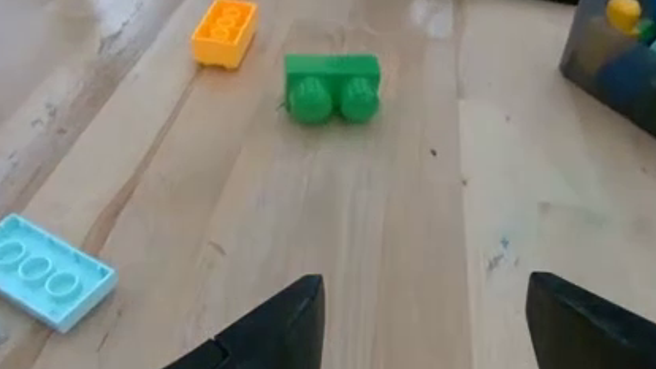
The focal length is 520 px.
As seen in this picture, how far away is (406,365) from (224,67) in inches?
10.07

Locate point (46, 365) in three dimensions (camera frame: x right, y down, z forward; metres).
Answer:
(-0.116, 0.075, 0.219)

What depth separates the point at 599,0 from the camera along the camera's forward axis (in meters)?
0.372

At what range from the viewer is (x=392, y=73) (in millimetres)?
400

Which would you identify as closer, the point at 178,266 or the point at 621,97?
the point at 178,266

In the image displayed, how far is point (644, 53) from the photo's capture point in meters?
0.353

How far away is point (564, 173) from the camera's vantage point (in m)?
0.332

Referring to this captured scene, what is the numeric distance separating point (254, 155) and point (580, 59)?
27.5cm

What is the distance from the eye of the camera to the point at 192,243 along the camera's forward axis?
0.269m

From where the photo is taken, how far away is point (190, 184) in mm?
300

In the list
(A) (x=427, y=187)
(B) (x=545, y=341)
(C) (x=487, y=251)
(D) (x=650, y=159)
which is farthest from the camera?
(D) (x=650, y=159)

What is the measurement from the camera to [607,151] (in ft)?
1.158

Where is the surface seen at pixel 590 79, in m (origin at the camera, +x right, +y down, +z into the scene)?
(0.212, -0.085, 0.399)

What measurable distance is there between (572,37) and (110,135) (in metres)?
0.350

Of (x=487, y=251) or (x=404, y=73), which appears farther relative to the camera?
(x=404, y=73)

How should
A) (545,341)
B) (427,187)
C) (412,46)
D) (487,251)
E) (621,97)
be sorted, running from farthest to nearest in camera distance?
1. (412,46)
2. (621,97)
3. (427,187)
4. (487,251)
5. (545,341)

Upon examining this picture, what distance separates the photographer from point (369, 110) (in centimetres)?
34.0

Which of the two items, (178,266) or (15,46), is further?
(15,46)

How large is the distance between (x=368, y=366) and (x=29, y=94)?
0.913 ft

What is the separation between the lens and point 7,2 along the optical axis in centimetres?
42.6

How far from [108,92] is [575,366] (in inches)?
13.50

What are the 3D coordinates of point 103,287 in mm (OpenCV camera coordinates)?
(-99, 46, 236)

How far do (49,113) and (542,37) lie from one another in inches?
16.04
